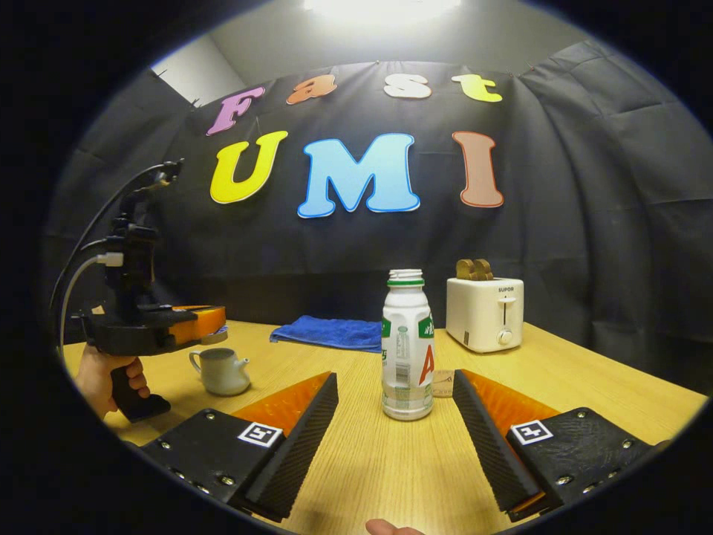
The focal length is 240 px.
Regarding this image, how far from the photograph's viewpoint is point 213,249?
28.11 inches

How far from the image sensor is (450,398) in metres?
0.251

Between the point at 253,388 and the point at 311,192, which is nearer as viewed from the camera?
the point at 253,388

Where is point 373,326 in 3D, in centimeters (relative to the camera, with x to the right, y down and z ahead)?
(4.0, 17.0, 58.3)

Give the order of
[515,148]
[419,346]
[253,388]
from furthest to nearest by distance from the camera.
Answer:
[515,148] > [253,388] > [419,346]

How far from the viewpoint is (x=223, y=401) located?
24.2cm

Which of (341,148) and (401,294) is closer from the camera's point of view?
(401,294)

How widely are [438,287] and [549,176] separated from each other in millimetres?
573

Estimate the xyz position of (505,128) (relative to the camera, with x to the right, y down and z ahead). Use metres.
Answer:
(0.510, -0.592, 0.586)

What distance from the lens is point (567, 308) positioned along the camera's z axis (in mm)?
488

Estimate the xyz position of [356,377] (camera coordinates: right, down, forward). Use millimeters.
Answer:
(-5, 205, 350)

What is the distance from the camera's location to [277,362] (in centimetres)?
41.3

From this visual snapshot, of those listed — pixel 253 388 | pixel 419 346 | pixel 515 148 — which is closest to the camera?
pixel 419 346

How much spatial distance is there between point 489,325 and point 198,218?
958 mm

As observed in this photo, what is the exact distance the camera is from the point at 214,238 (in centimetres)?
71.3

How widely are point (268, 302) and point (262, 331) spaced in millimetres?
113

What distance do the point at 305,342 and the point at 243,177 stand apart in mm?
647

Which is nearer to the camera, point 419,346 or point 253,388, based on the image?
point 419,346

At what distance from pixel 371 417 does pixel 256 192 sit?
0.753 m

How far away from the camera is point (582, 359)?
0.809 ft

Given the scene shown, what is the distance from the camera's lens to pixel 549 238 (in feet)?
1.739

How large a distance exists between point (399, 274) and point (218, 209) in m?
0.764

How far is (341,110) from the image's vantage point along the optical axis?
0.664 metres
